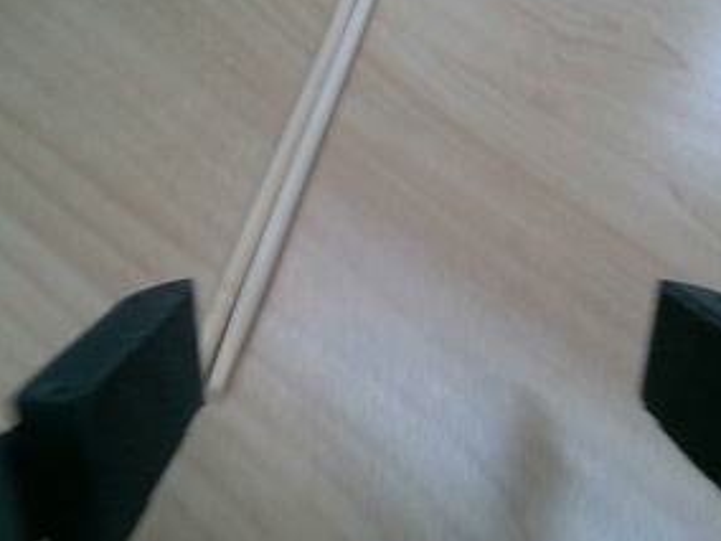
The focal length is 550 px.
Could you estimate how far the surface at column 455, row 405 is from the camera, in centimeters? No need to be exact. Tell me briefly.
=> The surface at column 455, row 405 has a depth from the camera of 13cm.
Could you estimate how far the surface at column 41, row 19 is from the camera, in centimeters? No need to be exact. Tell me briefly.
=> The surface at column 41, row 19 has a depth from the camera of 18cm.
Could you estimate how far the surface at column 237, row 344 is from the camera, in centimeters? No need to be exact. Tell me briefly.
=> The surface at column 237, row 344 has a depth from the camera of 13cm.
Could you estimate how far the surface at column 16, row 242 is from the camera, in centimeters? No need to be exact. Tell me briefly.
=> The surface at column 16, row 242 has a depth from the camera of 14cm.
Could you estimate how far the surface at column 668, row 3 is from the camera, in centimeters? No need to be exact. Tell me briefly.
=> The surface at column 668, row 3 has a depth from the camera of 19cm.
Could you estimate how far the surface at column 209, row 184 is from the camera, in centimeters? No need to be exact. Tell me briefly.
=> The surface at column 209, row 184 has a depth from the camera of 15cm.
